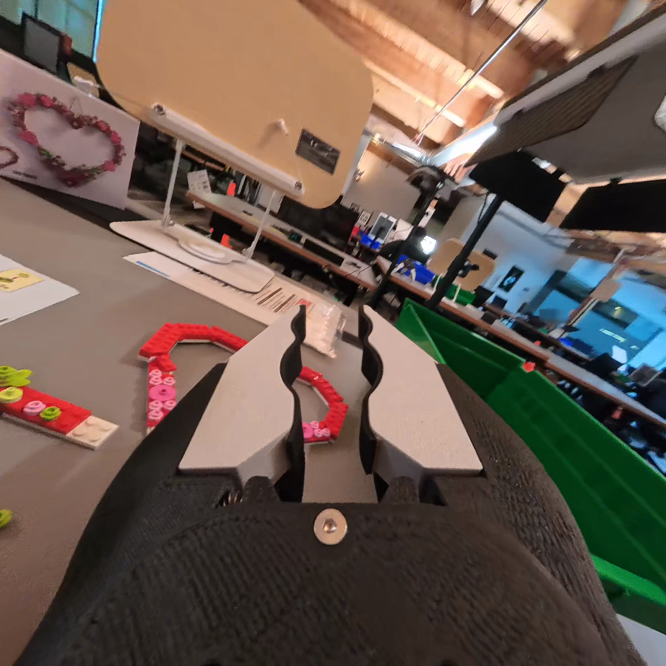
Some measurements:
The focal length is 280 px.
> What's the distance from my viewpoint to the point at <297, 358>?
10.8 cm.
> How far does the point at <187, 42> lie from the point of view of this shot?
35.4 cm.
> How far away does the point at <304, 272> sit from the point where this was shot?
178.8 cm.
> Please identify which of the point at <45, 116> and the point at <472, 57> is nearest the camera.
The point at <45, 116>.
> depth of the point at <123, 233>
38.9 cm.
